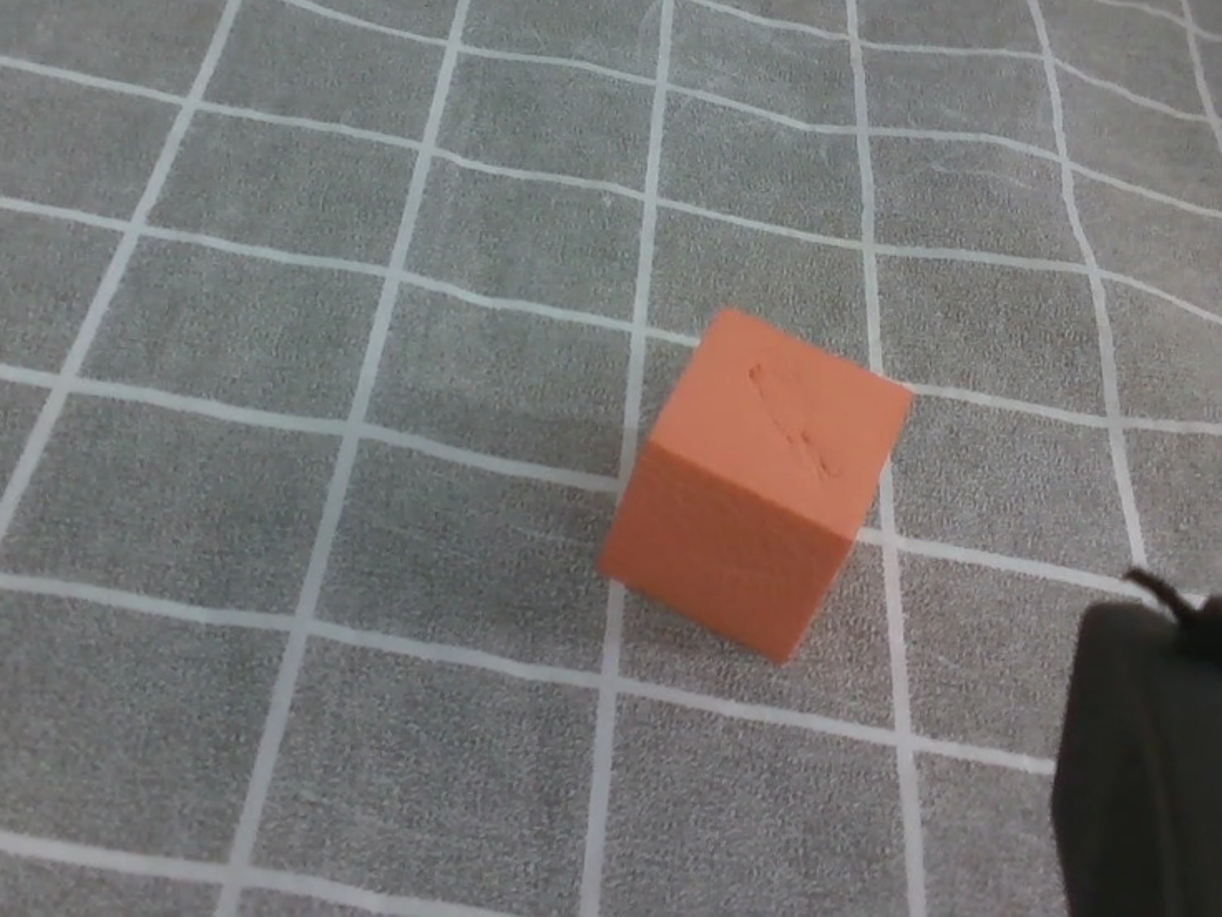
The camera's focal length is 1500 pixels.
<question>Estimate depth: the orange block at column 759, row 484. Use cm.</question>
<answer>21.7 centimetres</answer>
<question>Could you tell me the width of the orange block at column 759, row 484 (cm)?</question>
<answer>3.3 centimetres</answer>
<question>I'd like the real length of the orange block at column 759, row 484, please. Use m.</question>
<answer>0.047 metres</answer>
